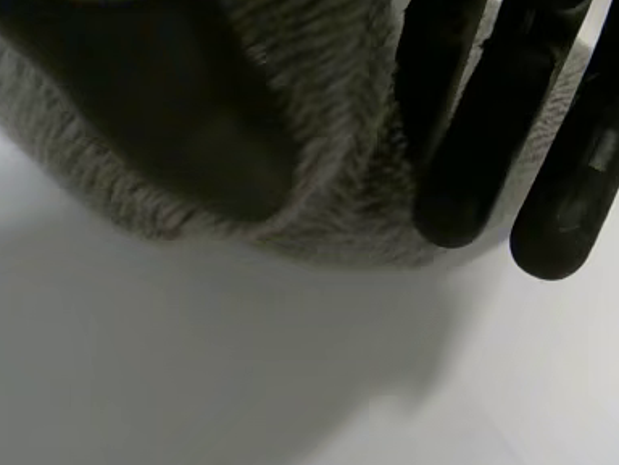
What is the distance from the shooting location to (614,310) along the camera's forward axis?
8.63 inches

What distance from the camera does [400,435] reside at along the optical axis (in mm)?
152

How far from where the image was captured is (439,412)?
16.1 centimetres

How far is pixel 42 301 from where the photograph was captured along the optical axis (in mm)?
134

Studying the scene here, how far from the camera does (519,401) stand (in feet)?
0.57

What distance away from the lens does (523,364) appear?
182 millimetres

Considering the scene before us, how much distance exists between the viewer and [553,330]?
7.71 inches

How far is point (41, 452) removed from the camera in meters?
0.12

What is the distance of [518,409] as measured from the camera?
173 millimetres
